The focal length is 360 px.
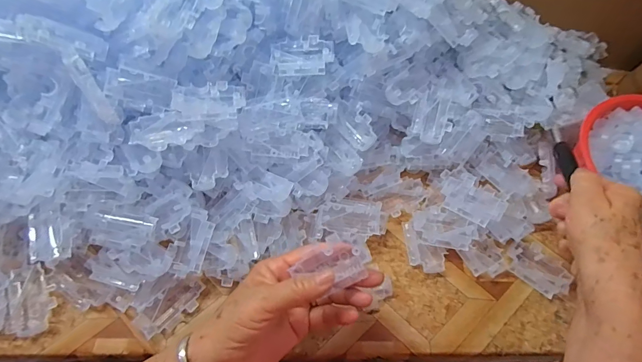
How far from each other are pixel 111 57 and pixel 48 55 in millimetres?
51

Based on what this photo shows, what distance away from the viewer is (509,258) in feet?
1.347

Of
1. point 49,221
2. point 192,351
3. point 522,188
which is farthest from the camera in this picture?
point 522,188

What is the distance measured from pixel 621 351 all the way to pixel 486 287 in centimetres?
14.1

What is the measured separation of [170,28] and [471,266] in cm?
39.8

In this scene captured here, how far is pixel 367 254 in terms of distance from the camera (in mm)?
300

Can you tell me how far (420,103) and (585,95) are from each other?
245 millimetres

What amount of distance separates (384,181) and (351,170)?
52mm

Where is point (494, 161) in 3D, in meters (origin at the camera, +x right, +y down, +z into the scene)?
(0.220, -0.025, 0.457)

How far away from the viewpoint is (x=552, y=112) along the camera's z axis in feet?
1.395

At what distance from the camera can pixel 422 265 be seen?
1.323 ft

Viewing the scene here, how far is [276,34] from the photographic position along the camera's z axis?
411 mm

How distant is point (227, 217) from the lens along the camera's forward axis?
0.389m

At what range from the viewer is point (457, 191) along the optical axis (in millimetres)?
428

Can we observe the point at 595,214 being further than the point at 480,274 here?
No

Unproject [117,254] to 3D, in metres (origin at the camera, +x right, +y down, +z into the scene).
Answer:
(-0.200, 0.072, 0.360)

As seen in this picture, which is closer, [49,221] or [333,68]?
[49,221]

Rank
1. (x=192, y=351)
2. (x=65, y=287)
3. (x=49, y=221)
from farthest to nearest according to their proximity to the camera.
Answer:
1. (x=65, y=287)
2. (x=49, y=221)
3. (x=192, y=351)

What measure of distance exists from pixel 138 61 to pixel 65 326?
27.2 cm

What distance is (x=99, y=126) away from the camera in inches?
13.96

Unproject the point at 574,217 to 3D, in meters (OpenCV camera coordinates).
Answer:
(0.216, 0.031, 0.306)

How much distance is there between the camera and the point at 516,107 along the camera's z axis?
0.439 m

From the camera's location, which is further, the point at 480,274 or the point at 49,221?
the point at 480,274
